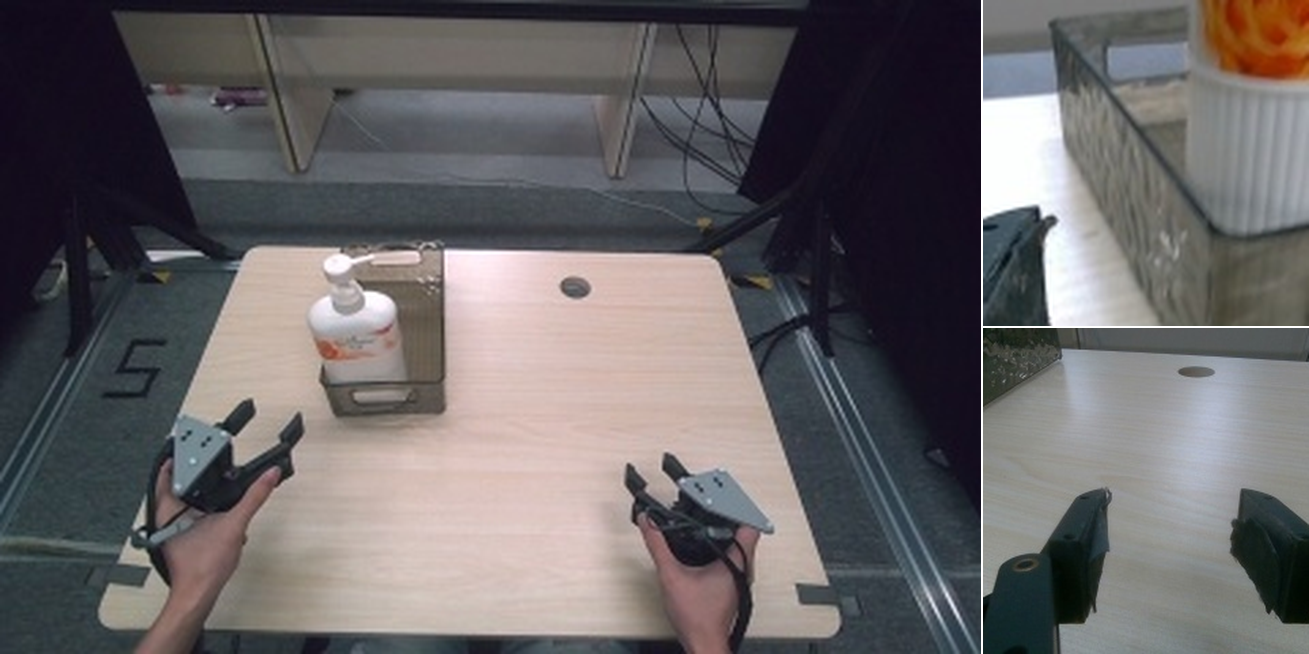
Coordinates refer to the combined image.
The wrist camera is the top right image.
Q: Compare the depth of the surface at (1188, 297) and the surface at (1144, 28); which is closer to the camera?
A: The surface at (1188, 297).
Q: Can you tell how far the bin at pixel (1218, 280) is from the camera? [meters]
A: 0.194m.
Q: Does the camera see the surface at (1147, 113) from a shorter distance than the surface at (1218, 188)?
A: No.
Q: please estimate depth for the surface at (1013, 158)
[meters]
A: 0.403m.
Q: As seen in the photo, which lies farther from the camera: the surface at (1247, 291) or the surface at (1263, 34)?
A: The surface at (1247, 291).
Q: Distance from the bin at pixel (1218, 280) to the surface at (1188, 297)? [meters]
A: 0.028m.
